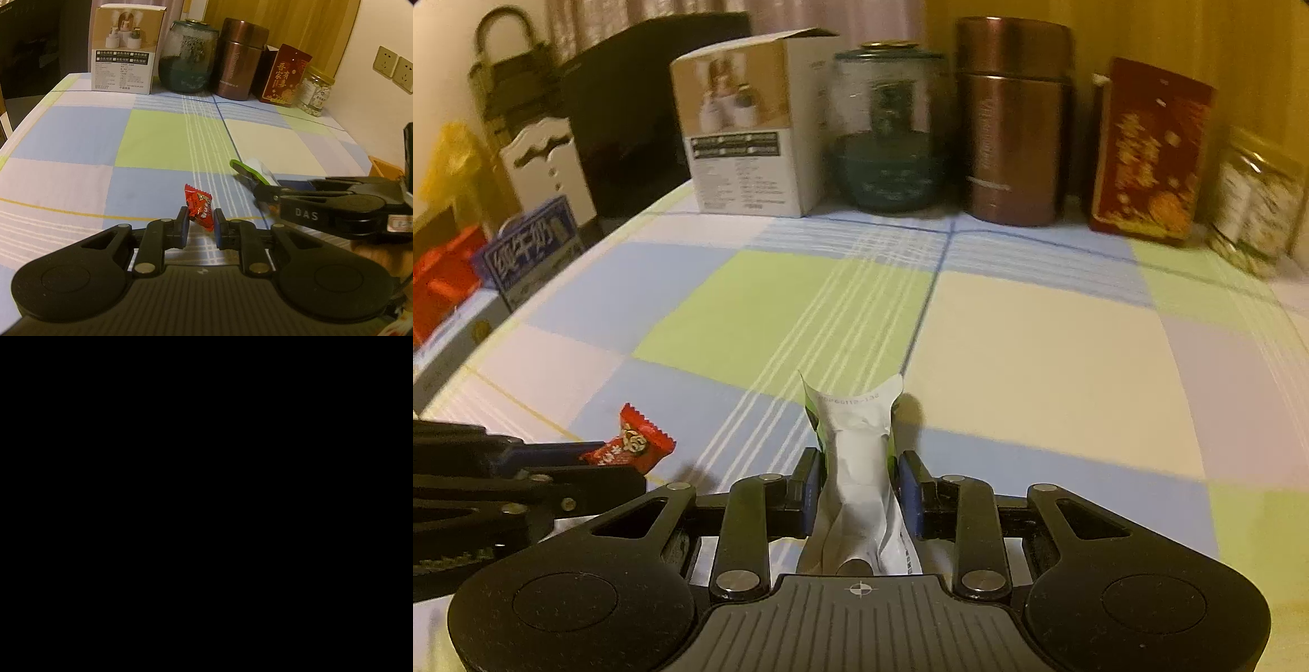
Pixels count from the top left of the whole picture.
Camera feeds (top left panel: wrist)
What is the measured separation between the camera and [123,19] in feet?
0.83

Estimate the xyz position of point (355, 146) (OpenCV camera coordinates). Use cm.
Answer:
(44.7, -6.1, 46.1)

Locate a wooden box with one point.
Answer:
[383, 169]

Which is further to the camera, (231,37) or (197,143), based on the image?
(231,37)

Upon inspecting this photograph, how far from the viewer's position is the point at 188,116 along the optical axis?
346 millimetres

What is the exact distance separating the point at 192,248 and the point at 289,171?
20.0 centimetres

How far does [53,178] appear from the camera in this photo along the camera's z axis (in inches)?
7.04

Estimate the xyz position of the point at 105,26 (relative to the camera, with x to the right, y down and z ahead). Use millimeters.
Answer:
(-183, -259, 253)

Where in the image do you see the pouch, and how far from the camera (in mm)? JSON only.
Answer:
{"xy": [249, 169], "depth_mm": 228}

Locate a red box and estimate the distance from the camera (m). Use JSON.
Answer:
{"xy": [284, 74], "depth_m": 0.428}

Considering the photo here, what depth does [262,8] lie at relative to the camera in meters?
0.37

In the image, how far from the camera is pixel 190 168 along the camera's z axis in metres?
0.25

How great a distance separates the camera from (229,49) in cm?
37.4

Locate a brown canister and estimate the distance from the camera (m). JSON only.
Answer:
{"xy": [240, 59], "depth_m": 0.386}

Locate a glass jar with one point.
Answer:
(188, 56)

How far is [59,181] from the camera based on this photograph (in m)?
0.18

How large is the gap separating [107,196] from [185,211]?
10.4 centimetres

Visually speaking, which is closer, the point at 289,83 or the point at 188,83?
the point at 188,83

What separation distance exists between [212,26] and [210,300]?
0.52 m

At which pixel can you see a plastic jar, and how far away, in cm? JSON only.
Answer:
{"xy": [314, 93], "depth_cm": 48.1}

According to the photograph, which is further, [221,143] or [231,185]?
[221,143]

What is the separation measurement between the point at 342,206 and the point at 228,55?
1.285 ft

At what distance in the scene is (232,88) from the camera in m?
0.43
